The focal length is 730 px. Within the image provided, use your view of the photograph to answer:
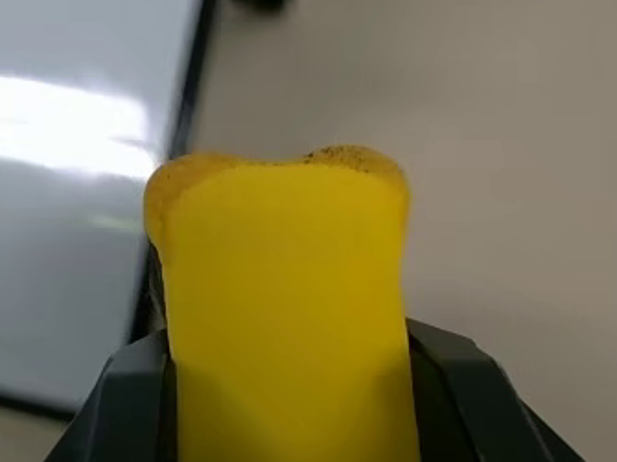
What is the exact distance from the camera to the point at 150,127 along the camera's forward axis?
0.505ft

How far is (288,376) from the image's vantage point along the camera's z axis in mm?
80

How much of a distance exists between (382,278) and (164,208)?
27 mm

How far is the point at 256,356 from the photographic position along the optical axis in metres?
0.08

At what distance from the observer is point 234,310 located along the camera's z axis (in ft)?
0.27

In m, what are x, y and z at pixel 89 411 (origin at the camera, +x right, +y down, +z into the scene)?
(-0.023, 0.019, 0.073)

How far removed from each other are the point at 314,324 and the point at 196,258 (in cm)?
1.6

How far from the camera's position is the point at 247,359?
0.262 feet

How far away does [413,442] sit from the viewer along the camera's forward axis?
81 millimetres

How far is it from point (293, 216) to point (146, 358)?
2.4cm

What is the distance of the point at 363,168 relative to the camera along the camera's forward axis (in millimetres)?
94

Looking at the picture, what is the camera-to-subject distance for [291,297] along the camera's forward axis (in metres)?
0.08

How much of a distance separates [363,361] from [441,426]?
0.01 meters

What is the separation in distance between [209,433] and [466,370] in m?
0.03

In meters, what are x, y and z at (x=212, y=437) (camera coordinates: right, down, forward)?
(-0.010, 0.022, 0.076)

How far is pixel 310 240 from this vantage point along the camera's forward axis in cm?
8.7

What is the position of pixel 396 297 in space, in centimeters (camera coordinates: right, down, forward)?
(1.0, 0.8, 8.9)
